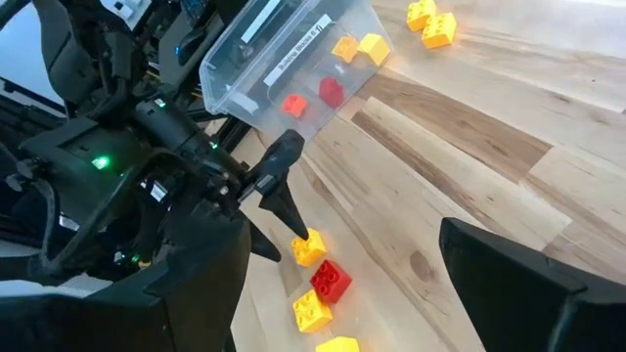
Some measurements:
**In the end effector's frame, what is the left/right and up/down move toward the white label strip at pixel <325, 21>? Report lengths in metres. No need to be exact.**
To aim the arm at the white label strip at pixel <325, 21>, jog it 0.00m to the left and 0.10m up.

**Report the depth value at the yellow cube at pixel <437, 35>. Report lengths in metres. No need to be exact.**
The z-distance from the camera to the yellow cube at pixel <437, 35> is 0.38m.

**The white label strip at pixel <325, 21>: still ahead of the fingertips after they advance 0.1m in the direction they face? (Y/N)**
Y.

**Which way, and how far, should the hand shift sideways to be centered on the yellow cube at pixel <437, 35>? Report lengths in metres. No need to be exact.**
Measured sideways from the fingers, the position of the yellow cube at pixel <437, 35> is 0.13m to the right.

